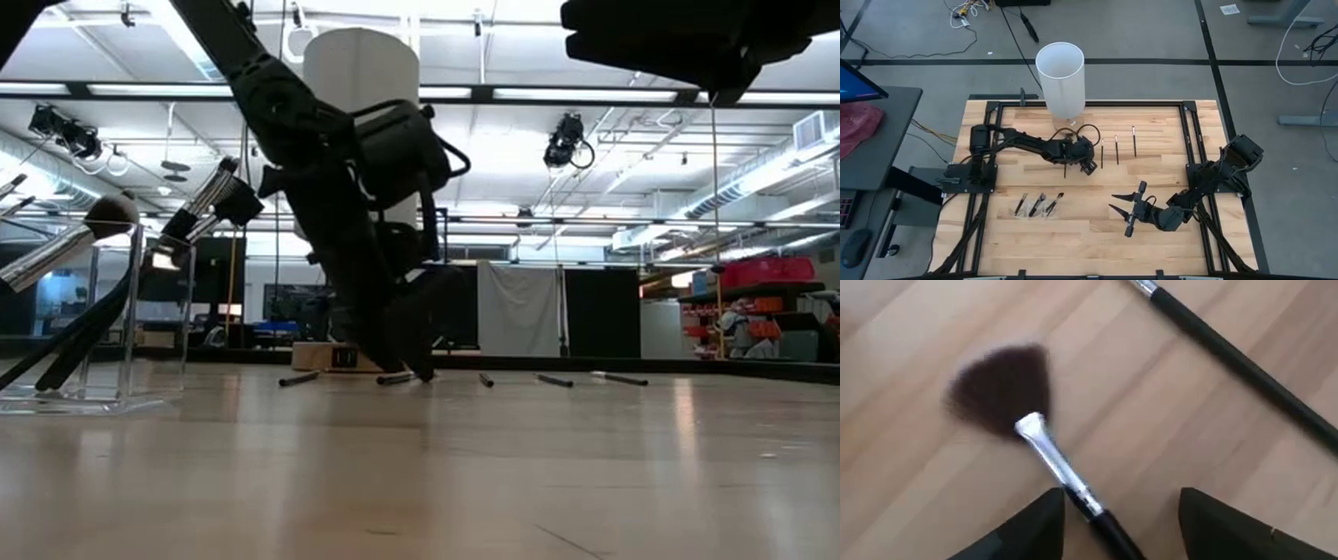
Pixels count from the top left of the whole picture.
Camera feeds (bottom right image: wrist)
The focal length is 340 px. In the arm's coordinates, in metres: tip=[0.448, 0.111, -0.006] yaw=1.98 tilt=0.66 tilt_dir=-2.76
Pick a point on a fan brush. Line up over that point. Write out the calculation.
Fan brush: pixel (1029, 421)
Spot straight below the gripper: (1125, 505)
Offset right in the picture ≈ -0.030 m
Offset up in the picture ≈ 0.026 m
Picture right, in the arm's axes = (cos(yaw), sin(yaw)) = (cos(1.98), sin(1.98)) = (-0.398, 0.917)
Picture up, in the arm's axes = (-sin(yaw), cos(yaw)) = (-0.917, -0.398)
Move = offset right · picture right + offset up · picture up = -0.030 · (-0.398, 0.917) + 0.026 · (-0.917, -0.398) = (-0.012, -0.038) m
Target = tip + move = (0.448, 0.111) + (-0.012, -0.038) = (0.436, 0.073) m
Length of the move = √((-0.012)² + (-0.038)²) = 0.040 m
Lined up to begin with (within 0.02 m)? 0.040 ≥ 0.02, so no
